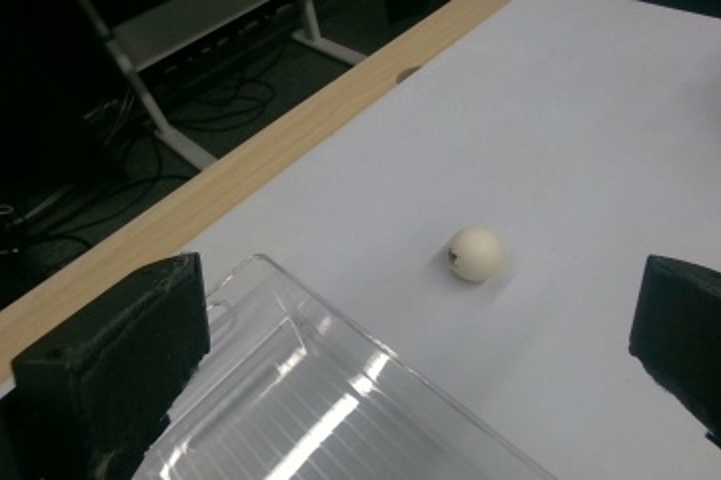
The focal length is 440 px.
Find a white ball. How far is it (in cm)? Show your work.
Pixel: (475, 249)
Edge pixels: (449, 254), (503, 254)
Size in the image = 503 - 449 = 54 px
Physical size ~ 3.9 cm
Depth = focal length * physical size / size in the image = 440 * 3.9 / 54 = 31.8 cm
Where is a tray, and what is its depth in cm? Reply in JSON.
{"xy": [305, 405], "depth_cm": 29.1}
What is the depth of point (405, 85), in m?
0.493
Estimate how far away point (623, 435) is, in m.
0.258
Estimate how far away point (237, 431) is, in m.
0.287
